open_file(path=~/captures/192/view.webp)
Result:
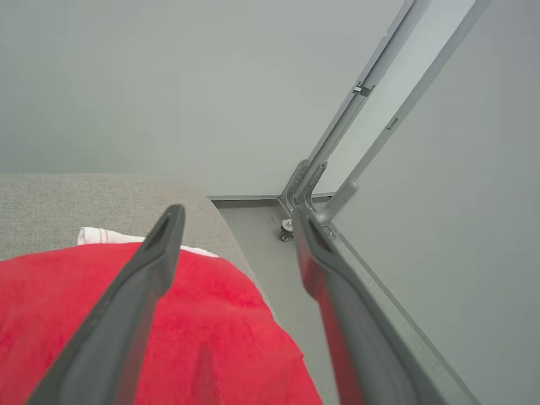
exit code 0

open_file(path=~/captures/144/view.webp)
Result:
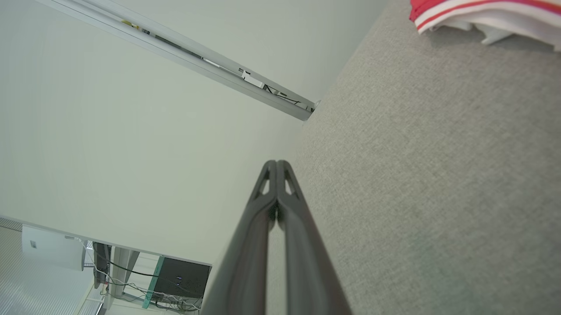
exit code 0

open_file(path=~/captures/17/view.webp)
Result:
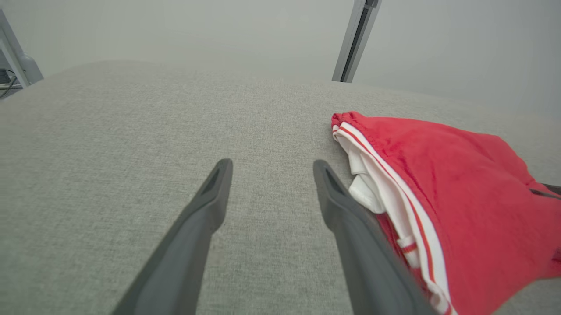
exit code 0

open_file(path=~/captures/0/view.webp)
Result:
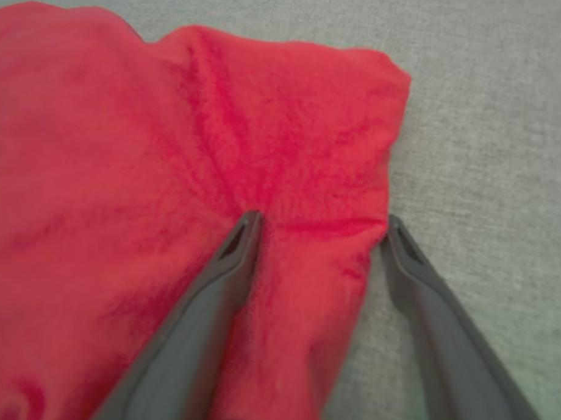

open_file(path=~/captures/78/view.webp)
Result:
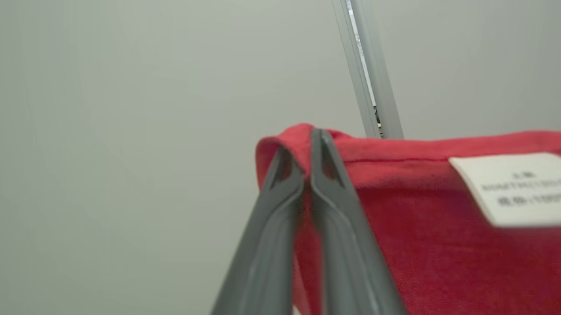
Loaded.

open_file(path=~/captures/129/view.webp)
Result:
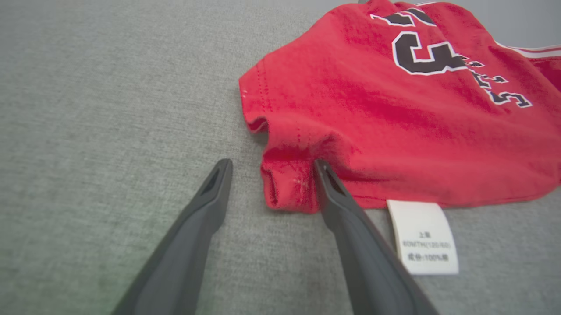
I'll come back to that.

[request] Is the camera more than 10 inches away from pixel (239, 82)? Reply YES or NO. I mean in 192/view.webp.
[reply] YES
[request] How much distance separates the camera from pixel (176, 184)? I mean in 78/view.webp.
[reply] 22.6 inches
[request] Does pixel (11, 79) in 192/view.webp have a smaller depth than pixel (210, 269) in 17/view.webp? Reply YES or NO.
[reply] NO
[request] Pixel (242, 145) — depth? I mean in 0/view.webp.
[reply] 4.2 inches
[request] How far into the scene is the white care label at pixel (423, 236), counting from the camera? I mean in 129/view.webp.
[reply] 3.8 inches
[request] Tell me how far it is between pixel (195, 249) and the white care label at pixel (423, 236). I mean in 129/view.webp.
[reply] 3.8 inches
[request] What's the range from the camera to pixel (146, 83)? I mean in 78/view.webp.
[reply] 21.8 inches
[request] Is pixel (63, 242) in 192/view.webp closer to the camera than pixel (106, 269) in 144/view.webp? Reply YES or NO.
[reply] YES
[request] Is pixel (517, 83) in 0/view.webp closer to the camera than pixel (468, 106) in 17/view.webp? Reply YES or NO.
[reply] YES
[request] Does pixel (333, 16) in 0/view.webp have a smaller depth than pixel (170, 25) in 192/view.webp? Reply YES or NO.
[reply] YES
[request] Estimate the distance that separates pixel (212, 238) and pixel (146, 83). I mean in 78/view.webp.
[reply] 11.3 inches
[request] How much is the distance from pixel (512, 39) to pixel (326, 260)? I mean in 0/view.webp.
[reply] 5.5 inches
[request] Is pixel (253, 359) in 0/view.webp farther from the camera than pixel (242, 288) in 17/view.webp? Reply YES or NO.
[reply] NO
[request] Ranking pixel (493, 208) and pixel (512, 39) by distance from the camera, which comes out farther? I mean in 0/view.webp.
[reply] Pixel (512, 39)
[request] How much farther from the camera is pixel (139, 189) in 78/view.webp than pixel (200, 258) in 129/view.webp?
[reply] 19.7 inches
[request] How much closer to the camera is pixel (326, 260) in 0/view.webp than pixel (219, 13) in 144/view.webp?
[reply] 17.9 inches
